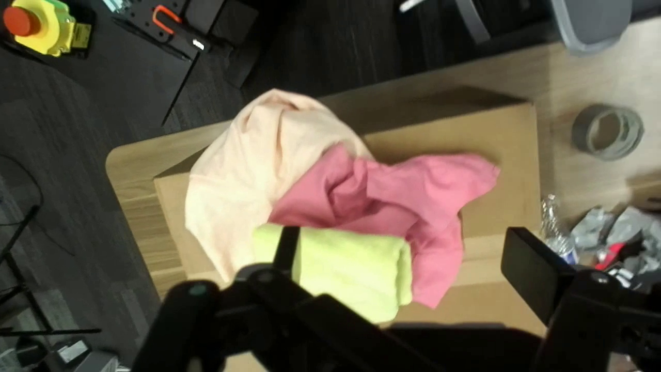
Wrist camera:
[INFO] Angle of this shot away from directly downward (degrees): 20
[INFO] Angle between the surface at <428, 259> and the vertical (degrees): 86
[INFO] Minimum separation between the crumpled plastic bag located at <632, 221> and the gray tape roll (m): 0.113
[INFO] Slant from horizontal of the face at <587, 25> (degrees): 14
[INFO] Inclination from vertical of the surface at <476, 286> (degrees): 89
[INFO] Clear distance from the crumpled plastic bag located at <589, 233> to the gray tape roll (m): 0.103
